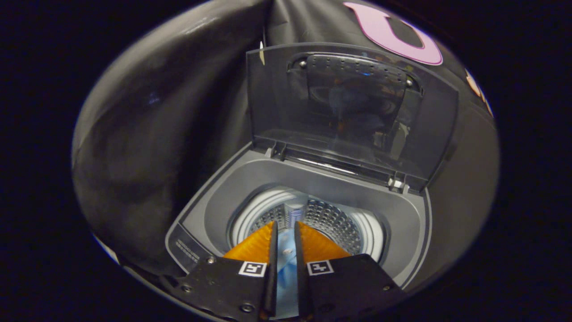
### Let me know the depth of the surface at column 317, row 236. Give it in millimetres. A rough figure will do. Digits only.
109

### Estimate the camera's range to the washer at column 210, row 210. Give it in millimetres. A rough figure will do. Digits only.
192

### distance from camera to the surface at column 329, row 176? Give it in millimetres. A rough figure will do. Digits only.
236

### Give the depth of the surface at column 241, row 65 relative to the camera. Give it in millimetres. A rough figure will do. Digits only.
276

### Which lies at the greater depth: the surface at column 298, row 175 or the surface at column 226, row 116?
surface at column 226, row 116

